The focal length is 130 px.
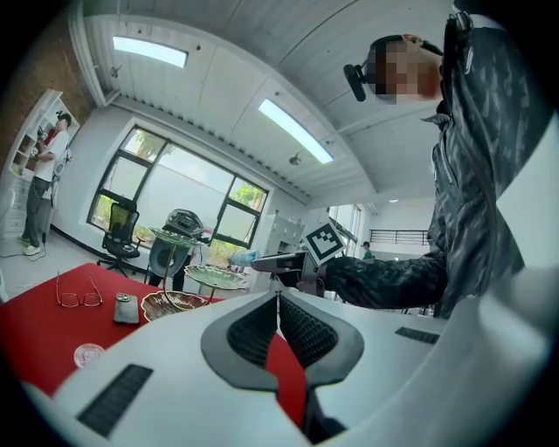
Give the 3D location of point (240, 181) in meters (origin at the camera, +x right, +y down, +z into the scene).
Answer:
(-0.917, -1.071, 3.076)

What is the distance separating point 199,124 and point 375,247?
674.2cm

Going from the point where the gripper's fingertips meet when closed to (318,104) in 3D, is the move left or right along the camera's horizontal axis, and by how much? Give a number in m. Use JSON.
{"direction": "right", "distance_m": 0.484}

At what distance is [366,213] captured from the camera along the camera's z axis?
15.746ft

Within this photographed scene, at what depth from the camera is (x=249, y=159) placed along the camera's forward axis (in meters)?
2.76

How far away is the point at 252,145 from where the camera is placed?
237.3 centimetres

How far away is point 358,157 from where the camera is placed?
1.77 meters

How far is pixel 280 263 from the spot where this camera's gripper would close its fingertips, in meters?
0.16

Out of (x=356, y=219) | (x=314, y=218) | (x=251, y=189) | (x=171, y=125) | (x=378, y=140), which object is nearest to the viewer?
(x=378, y=140)

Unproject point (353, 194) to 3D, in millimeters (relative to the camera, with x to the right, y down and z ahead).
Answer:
(1705, -694, 2715)

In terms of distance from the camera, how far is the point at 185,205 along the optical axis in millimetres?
2408

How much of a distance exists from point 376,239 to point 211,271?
6.03m

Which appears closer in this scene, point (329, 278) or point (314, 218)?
point (329, 278)

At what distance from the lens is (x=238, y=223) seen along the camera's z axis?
3.07 meters

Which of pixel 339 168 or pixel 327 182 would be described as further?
pixel 327 182

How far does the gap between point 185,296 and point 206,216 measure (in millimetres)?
1960

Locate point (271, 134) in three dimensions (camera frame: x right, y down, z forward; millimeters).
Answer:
(-118, -1562, 2001)

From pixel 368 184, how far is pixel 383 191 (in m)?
0.43

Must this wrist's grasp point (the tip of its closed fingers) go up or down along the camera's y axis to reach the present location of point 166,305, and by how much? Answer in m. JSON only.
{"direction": "down", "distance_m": 0.218}

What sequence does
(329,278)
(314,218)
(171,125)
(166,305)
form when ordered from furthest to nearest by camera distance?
(314,218) > (171,125) > (166,305) > (329,278)

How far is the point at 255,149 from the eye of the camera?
2496 millimetres

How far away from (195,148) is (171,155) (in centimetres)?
54.6

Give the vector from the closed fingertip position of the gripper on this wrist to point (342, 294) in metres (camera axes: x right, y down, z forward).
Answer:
(0.120, 0.085, 0.117)

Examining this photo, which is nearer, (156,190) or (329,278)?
(329,278)

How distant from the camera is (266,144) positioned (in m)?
2.27

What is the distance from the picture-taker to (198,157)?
251.4 cm

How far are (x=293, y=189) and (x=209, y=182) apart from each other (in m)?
2.12
